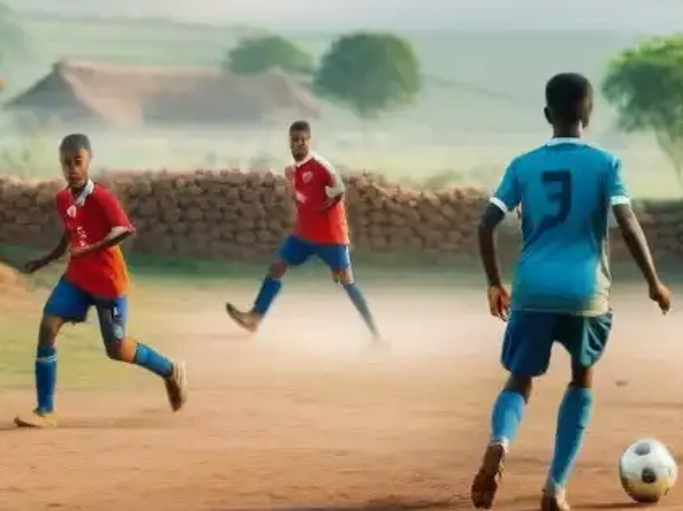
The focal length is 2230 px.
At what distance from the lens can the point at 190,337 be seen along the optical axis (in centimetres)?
2275

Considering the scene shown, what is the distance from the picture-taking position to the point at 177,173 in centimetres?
3553

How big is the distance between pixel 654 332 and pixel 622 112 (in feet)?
172

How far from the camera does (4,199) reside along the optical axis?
34703 mm

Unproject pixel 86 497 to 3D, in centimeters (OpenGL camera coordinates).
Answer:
(-123, -117, -1093)

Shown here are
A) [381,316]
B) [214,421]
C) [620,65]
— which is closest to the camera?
[214,421]

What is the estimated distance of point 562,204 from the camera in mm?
9920

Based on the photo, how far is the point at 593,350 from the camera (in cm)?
998

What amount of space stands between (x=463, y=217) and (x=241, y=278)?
4.43 meters

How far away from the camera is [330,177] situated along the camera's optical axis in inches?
758

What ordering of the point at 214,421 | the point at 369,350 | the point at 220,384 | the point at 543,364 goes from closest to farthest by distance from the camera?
1. the point at 543,364
2. the point at 214,421
3. the point at 220,384
4. the point at 369,350

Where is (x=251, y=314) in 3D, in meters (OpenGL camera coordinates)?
(-0.81, -0.53, -20.23)

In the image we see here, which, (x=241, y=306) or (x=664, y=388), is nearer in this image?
(x=664, y=388)

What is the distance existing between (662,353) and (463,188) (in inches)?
593

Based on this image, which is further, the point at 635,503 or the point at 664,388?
the point at 664,388

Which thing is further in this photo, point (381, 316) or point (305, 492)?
point (381, 316)

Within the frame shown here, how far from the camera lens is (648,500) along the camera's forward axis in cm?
1036

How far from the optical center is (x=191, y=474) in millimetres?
11789

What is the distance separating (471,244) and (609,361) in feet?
50.1

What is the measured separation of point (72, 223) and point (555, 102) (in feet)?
15.5

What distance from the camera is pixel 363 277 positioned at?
33146 millimetres

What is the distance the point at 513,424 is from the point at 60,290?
15.5 ft

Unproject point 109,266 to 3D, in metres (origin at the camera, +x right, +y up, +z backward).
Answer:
(-1.42, -0.06, -13.83)
